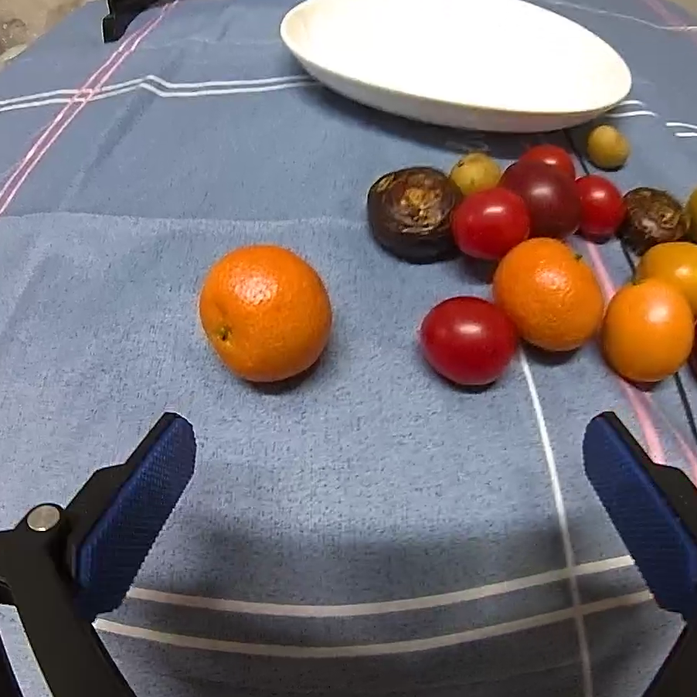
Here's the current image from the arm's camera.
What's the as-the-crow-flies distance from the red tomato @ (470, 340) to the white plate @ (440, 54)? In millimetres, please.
274 mm
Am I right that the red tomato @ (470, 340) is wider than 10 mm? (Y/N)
Y
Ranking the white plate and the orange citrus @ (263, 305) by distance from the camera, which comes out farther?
The white plate
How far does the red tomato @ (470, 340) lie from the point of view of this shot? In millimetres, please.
153 mm
